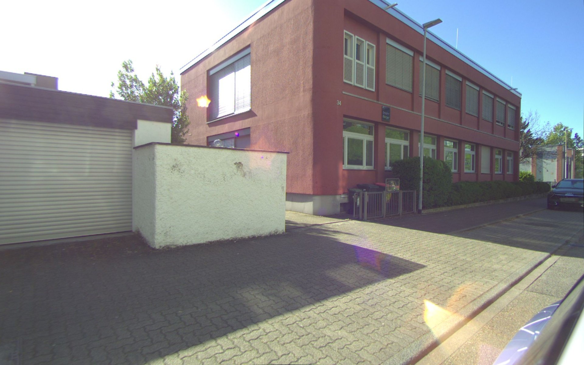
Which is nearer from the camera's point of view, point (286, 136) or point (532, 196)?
point (286, 136)

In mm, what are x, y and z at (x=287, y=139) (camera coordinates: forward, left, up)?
(11921, 6, 1491)

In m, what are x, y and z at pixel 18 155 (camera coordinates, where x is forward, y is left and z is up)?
(5.59, 4.99, 0.42)

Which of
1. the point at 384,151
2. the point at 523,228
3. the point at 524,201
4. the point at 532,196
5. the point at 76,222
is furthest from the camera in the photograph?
the point at 532,196

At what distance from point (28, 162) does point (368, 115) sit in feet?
34.3

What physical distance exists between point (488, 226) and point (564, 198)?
9512 millimetres

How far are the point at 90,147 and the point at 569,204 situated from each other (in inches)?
795

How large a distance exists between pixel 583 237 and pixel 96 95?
12.4 m

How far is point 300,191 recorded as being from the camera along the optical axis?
37.4ft

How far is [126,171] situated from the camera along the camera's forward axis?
22.2 feet

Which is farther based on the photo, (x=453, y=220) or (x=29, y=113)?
(x=453, y=220)

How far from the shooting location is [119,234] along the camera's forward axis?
6.46 metres

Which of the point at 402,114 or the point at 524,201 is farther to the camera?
the point at 524,201

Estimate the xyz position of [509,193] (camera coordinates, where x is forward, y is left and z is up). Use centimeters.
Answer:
(1890, -1384, -87)

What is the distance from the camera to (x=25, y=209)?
5668mm

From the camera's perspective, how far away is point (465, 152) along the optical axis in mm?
18729

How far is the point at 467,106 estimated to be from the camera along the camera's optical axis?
18.7 metres

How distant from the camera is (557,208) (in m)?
15.4

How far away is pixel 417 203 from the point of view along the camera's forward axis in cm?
1167

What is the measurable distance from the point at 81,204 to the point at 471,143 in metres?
22.8

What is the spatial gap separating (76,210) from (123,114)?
2.12 meters

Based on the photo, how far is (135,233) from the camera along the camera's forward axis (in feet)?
21.6

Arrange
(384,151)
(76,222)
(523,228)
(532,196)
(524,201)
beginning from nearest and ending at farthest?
(76,222) → (523,228) → (384,151) → (524,201) → (532,196)
